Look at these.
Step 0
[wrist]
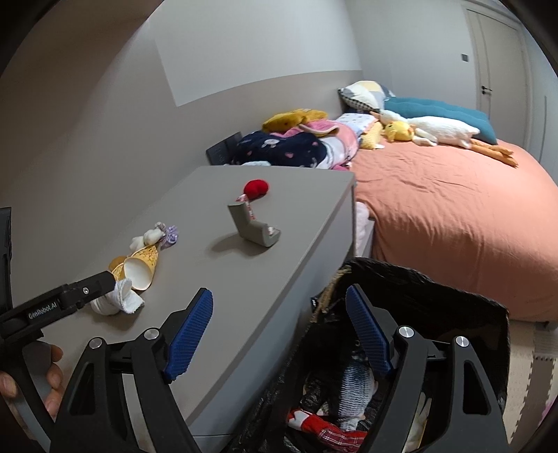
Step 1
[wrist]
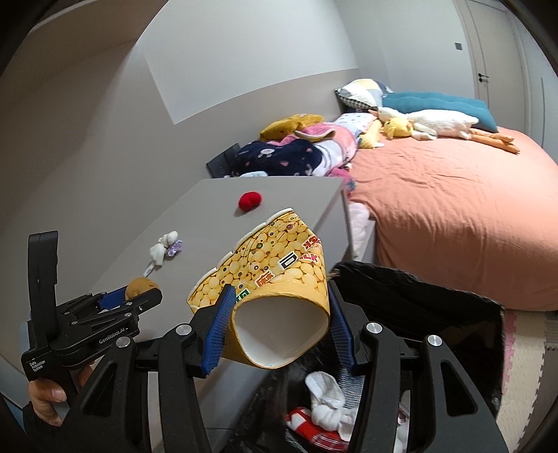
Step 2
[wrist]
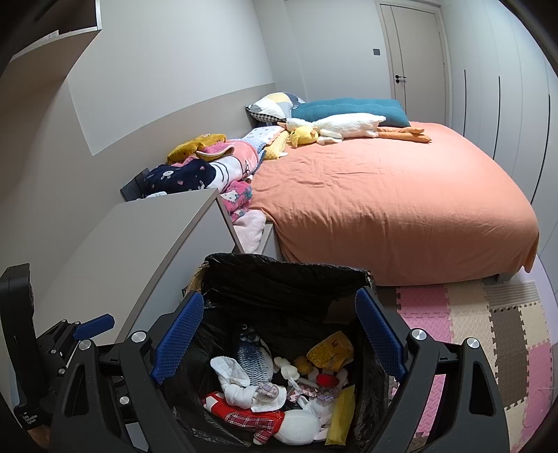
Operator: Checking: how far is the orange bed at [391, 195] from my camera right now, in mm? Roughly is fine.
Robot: About 814 millimetres.
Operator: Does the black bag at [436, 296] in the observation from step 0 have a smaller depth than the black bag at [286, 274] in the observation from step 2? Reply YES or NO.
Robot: YES.
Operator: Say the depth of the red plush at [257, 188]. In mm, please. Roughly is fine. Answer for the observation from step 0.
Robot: About 383 millimetres.
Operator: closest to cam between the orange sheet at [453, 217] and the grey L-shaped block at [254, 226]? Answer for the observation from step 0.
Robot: The grey L-shaped block.
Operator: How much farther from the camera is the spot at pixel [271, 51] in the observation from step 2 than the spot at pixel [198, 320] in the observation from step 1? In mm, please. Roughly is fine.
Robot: 1989 millimetres.
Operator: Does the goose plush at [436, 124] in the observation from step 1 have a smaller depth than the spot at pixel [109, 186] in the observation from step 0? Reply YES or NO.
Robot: NO.
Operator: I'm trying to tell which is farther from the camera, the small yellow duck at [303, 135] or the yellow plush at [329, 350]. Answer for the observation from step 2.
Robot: The small yellow duck.
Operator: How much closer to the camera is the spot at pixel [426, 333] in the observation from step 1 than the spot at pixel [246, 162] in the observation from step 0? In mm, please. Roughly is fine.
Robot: 337 millimetres.
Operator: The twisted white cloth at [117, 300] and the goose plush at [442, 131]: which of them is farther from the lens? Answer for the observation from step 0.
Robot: The goose plush.
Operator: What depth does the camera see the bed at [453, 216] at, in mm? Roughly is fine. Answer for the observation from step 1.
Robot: About 590 millimetres.
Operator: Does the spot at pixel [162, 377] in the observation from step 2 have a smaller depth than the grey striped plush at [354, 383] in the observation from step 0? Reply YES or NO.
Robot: YES.
